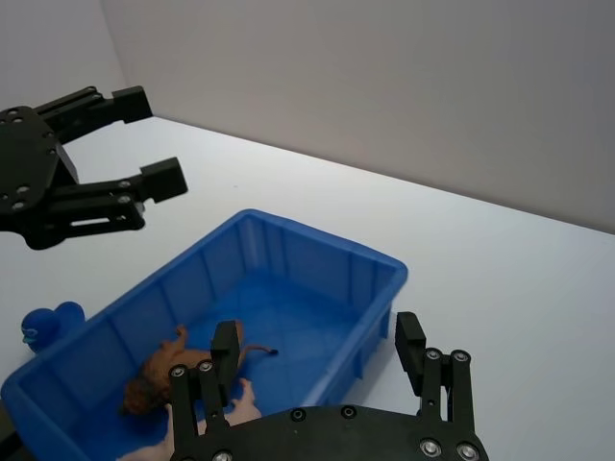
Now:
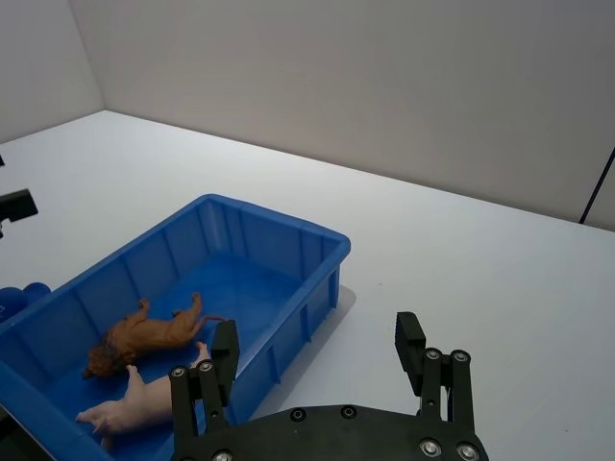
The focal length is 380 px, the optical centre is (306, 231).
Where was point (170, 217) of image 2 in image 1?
[208, 235]
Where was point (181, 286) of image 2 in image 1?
[218, 308]
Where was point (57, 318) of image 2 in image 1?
[91, 349]
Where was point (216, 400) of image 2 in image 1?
on the gripper
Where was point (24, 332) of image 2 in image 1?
[57, 366]
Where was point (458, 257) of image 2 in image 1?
[519, 283]
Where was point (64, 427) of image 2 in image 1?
out of view
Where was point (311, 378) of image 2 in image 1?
hidden
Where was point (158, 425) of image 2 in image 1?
out of view
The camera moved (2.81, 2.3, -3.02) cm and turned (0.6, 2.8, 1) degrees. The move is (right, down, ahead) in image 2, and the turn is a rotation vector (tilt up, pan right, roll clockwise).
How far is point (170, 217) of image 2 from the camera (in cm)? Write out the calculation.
Same point in image 1: (208, 235)
Lens distortion: small
Corrected for the turn = (208, 235) rotated by (-0.6, -2.8, -1) degrees = (188, 241)
Parallax in y = 241 - 217 = 24 px
Pixels from centre = 241 - 231 = 10 px
Depth = (focal length * move down - pixels from centre * move ahead) / parallax = (380 * 2.3 - 10 * (-3.02)) / 24 = (874 - (-30.2)) / 24 = 904.2 / 24 = 37.7 cm
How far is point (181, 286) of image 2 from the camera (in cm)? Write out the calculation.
Same point in image 1: (218, 308)
Lens distortion: small
Corrected for the turn = (218, 308) rotated by (-0.6, -2.8, -1) degrees = (199, 315)
Parallax in y = 315 - 286 = 29 px
Pixels from centre = 315 - 231 = 84 px
Depth = (focal length * move down - pixels from centre * move ahead) / parallax = (380 * 2.3 - 84 * (-3.02)) / 29 = (874 - (-253.68)) / 29 = 1127.68 / 29 = 38.9 cm
